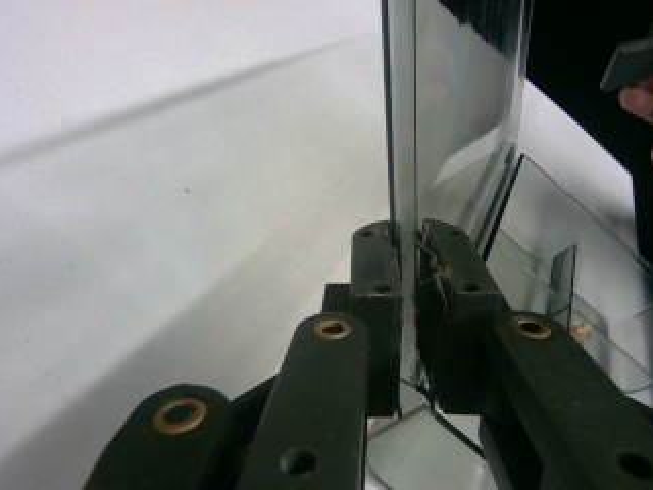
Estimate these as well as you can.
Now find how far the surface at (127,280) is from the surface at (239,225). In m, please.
0.047 m
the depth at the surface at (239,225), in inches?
6.9 in
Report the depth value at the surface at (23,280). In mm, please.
129 mm
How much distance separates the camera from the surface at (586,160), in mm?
429 mm
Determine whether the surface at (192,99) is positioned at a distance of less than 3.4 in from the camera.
No
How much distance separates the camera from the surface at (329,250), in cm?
19.0 cm
